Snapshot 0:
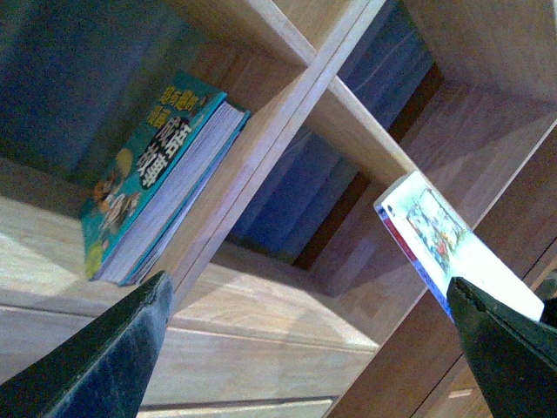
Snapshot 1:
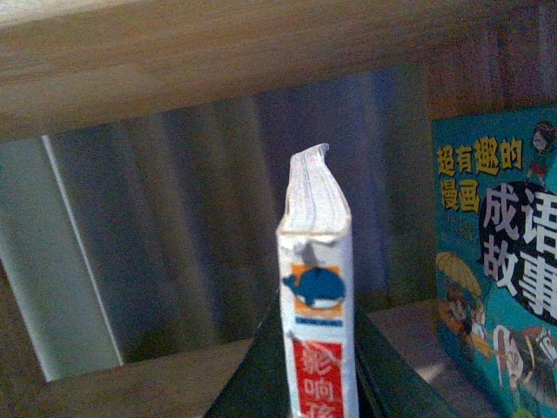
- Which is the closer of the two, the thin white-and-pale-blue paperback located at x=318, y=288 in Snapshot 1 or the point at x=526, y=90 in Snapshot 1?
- The thin white-and-pale-blue paperback located at x=318, y=288 in Snapshot 1.
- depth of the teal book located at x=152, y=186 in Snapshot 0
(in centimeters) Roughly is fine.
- 37 centimetres.
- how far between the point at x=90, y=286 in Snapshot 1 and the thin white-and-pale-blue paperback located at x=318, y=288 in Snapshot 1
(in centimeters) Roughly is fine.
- 58 centimetres.
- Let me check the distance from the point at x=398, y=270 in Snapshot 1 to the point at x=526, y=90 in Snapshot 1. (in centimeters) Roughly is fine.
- 35 centimetres.
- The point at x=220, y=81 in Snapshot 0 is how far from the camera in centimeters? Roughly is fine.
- 46 centimetres.
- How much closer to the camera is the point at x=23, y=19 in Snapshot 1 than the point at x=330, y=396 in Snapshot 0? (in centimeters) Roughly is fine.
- 69 centimetres.
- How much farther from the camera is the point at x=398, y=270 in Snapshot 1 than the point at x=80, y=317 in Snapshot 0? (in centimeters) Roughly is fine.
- 21 centimetres.
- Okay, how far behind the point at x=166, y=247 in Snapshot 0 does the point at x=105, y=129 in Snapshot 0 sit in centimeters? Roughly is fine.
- 22 centimetres.
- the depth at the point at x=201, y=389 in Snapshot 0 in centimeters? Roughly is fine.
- 52 centimetres.
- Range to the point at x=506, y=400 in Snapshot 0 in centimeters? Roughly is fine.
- 8 centimetres.
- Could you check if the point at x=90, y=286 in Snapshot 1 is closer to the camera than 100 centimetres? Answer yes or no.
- Yes.
